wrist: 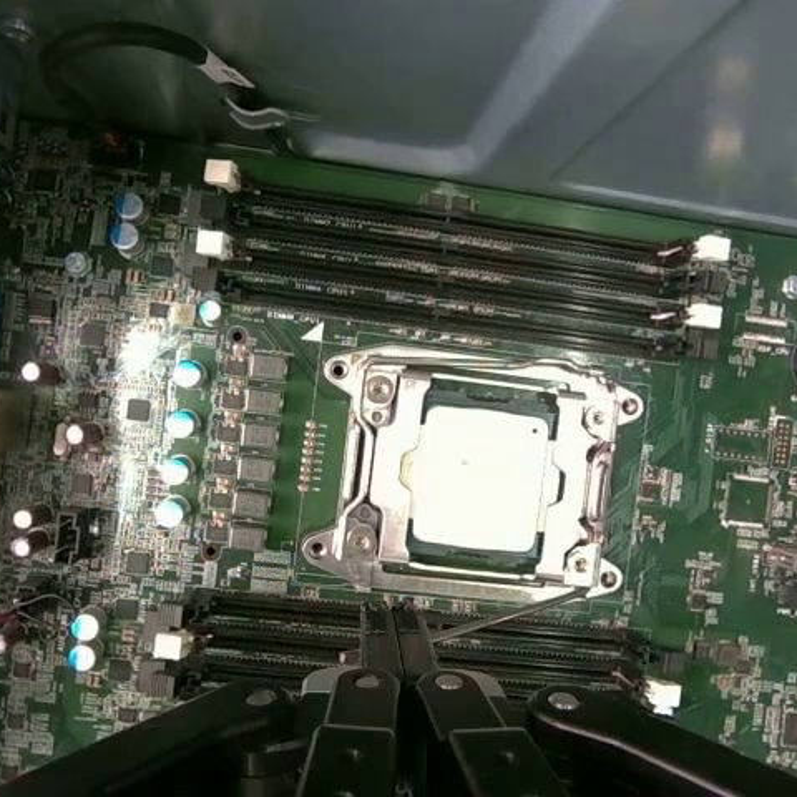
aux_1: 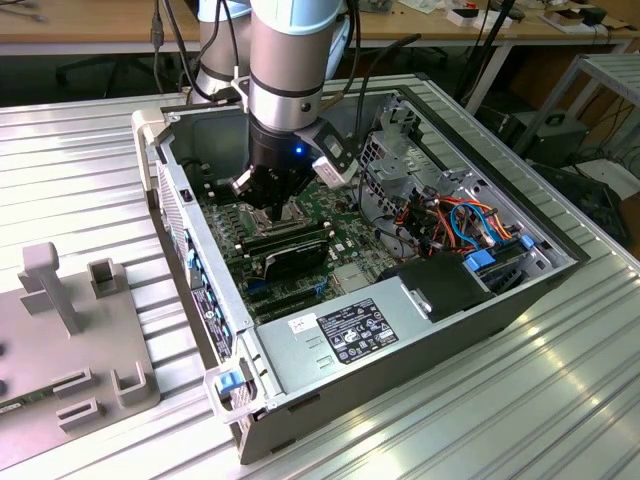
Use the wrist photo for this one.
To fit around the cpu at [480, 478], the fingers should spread 4.3cm.
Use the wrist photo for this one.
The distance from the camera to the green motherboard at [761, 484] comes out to 21.9cm.
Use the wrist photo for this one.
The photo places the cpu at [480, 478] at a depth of 20.3cm.
